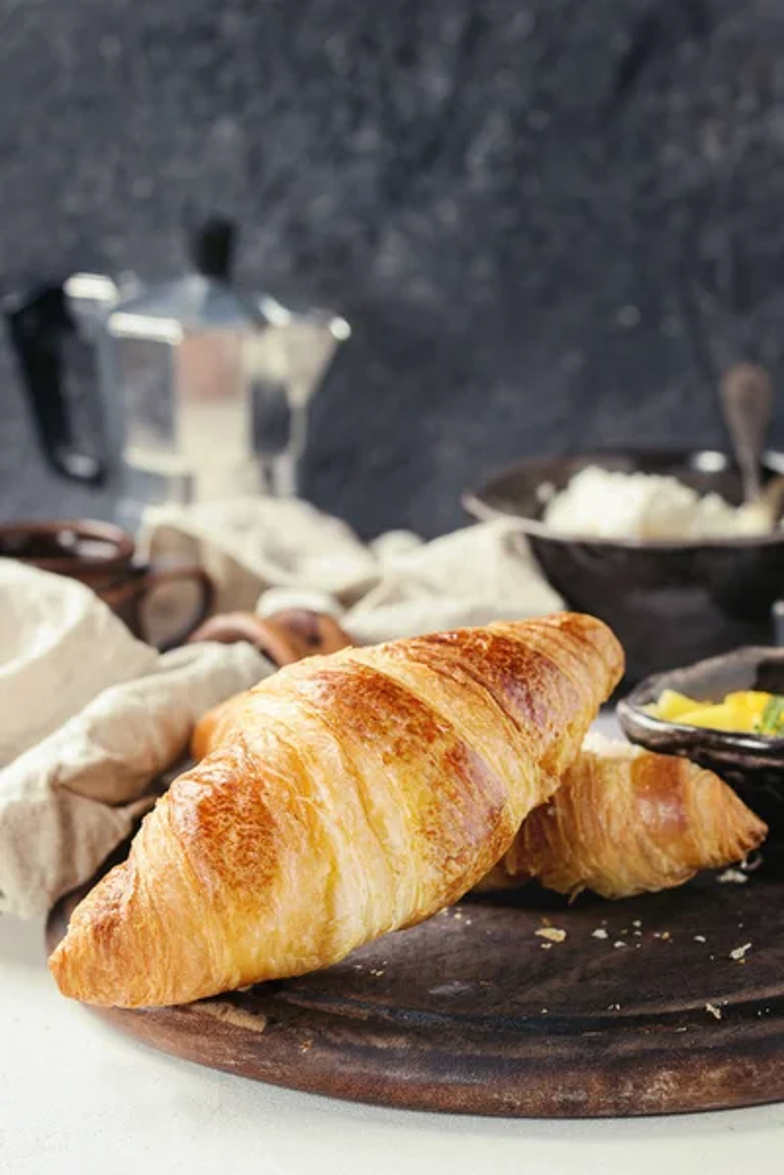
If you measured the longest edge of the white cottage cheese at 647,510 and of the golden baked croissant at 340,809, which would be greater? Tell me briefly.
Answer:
That's the golden baked croissant.
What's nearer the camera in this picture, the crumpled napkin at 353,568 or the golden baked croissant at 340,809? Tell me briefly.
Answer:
Pretty sure it's the golden baked croissant.
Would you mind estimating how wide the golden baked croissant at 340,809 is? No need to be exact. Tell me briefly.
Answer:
I'd estimate 3 inches.
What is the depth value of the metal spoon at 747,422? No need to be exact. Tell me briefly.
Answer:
I'd estimate 39 inches.
